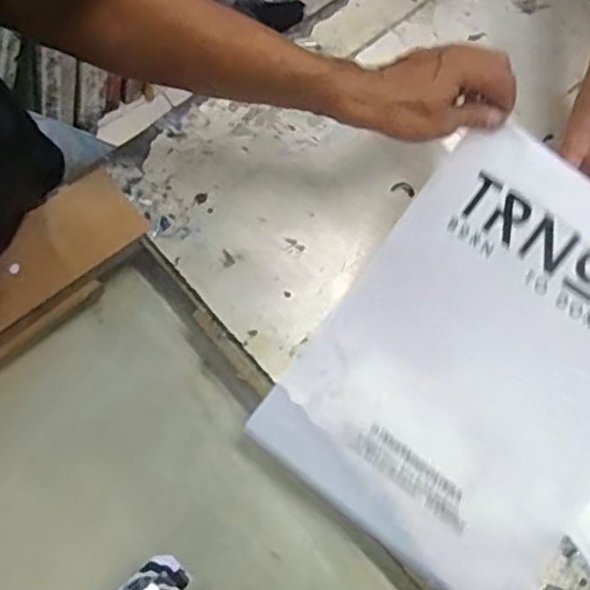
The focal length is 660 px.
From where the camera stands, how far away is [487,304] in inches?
21.11

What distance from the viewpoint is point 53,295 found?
550 mm

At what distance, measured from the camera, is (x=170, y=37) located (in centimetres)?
44.5

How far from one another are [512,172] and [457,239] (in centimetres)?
6.7

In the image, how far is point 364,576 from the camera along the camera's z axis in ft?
1.764

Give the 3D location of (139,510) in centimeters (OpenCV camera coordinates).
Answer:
(-12.6, 17.5, 54.7)

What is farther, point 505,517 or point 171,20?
point 505,517

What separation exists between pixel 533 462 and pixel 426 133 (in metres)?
0.272

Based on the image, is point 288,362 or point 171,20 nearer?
point 171,20

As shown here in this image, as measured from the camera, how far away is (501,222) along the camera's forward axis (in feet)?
1.721

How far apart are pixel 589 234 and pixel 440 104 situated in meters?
0.155

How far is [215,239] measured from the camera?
1.898 feet

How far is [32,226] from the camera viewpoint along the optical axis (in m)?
0.558

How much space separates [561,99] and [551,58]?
5.3 cm

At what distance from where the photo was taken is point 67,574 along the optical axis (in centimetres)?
52.4

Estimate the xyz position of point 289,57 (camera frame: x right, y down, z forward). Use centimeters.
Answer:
(-0.4, -17.0, 46.3)

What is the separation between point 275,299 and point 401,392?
0.430 feet

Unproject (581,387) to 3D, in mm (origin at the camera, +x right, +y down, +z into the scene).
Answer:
(223, 72, 522)

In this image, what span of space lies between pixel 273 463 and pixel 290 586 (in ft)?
0.308

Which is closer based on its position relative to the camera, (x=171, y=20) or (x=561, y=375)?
(x=171, y=20)

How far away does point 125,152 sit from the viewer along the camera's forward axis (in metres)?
0.587
